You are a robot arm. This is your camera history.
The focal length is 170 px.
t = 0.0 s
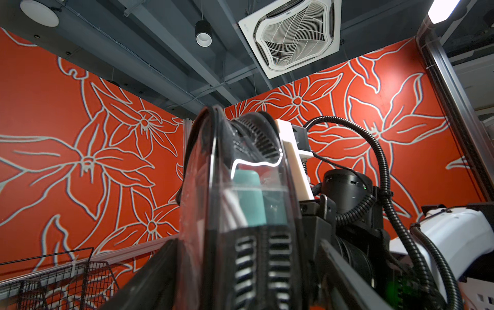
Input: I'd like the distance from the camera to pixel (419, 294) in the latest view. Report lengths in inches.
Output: It's roughly 6.3 in from the lens.
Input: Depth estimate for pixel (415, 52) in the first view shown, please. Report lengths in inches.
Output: Roughly 23.1 in from the viewpoint.
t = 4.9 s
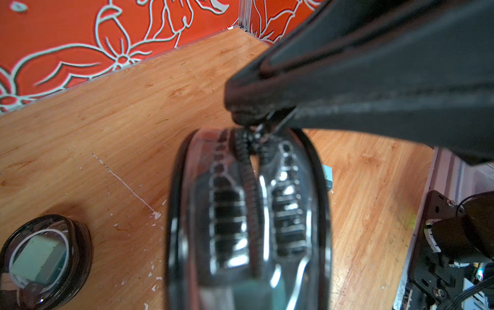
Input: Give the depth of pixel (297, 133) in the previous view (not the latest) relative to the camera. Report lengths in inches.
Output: Somewhere near 7.3 in.
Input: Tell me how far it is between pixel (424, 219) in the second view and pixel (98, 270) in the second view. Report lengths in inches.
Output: My estimate is 21.6 in.
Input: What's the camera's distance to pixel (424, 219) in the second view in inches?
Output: 13.1 in from the camera.
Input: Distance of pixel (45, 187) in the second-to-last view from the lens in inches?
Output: About 17.1 in from the camera.
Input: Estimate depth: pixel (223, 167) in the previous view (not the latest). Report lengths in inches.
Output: Roughly 3.0 in from the viewpoint.
